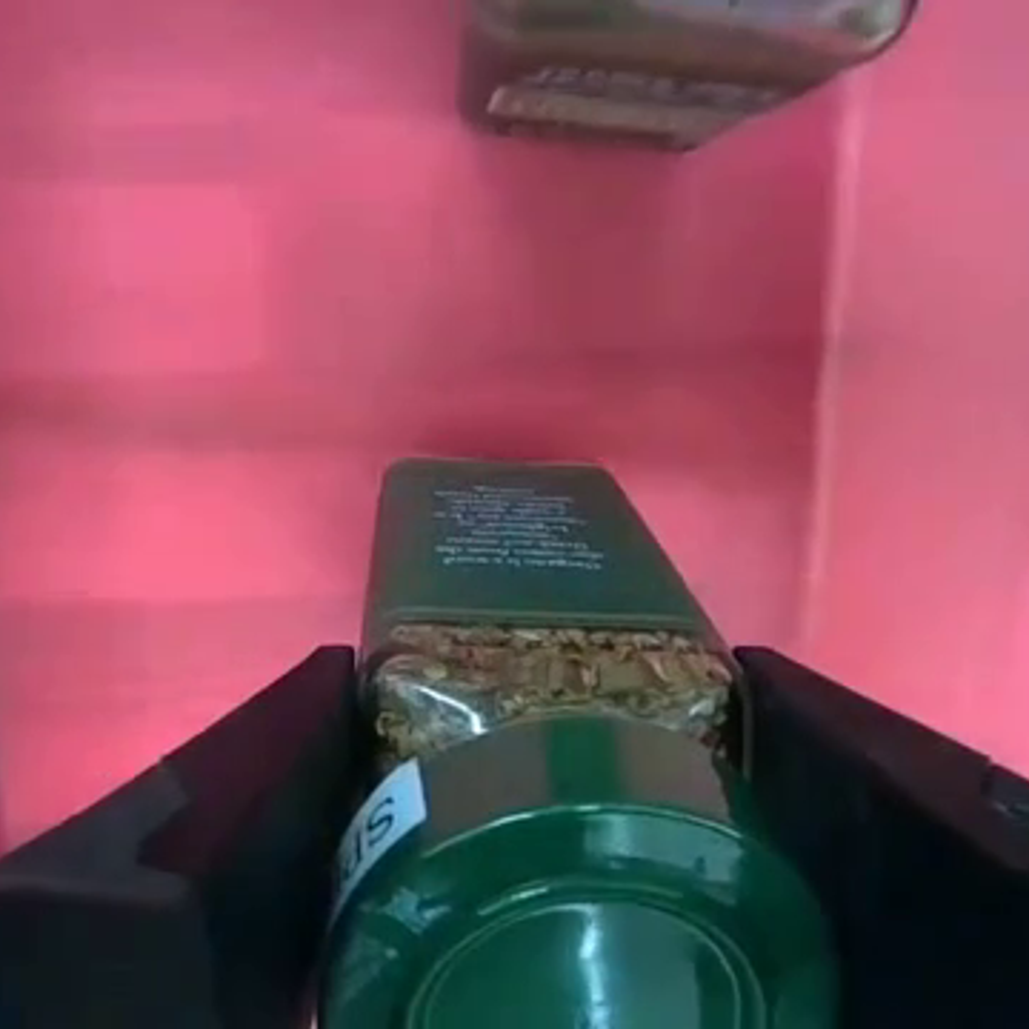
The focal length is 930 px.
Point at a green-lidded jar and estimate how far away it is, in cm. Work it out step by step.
Pixel: (573, 896)
Edge pixels: (341, 871), (793, 871)
Span in pixels = 793 - 341 = 452 px
Physical span ≈ 3.5 cm
Depth = focal length · physical span / span in pixels = 930 · 3.5 / 452 = 7.2 cm
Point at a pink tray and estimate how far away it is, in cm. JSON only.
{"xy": [38, 275], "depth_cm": 16.6}
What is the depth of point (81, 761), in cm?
19.1
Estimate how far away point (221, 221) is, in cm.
16.4
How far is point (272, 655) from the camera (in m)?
0.187
